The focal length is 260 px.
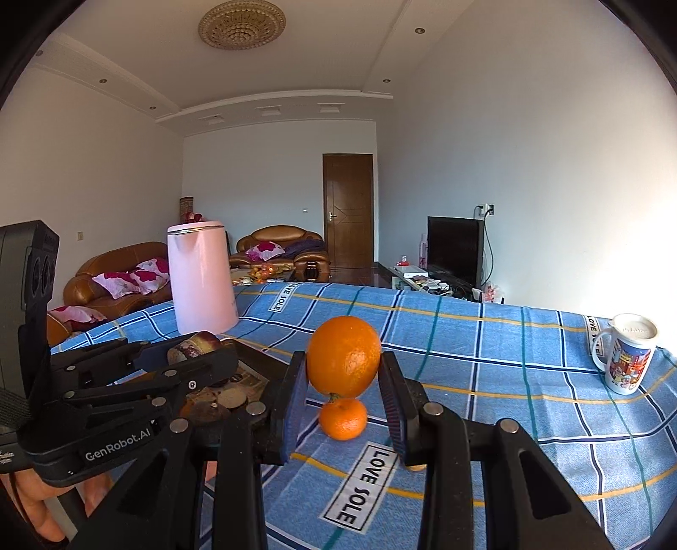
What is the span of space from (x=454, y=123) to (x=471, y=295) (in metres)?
1.431

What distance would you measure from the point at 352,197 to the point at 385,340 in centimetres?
423.4

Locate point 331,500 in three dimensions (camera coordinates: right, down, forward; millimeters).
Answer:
(-8, 165, 156)

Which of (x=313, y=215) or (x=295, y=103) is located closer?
(x=295, y=103)

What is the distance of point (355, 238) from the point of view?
176.16 inches

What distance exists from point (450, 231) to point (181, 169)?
444.4cm

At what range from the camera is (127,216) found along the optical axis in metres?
2.438

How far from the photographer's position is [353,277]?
411.4 centimetres

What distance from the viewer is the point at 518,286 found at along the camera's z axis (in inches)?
50.23

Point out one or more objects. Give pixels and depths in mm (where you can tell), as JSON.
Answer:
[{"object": "printed mug", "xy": [626, 359]}, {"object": "small mandarin", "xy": [343, 419], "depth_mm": 219}]

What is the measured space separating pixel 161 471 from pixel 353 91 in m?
4.060

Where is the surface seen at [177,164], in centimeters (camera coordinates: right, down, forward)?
(-285.1, -220.6, 345.1)

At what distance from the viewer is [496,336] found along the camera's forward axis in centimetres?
35.4

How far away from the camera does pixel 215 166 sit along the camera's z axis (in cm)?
374.5

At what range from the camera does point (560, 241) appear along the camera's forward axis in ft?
2.991

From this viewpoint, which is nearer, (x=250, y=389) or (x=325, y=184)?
(x=250, y=389)

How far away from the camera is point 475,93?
127.5cm
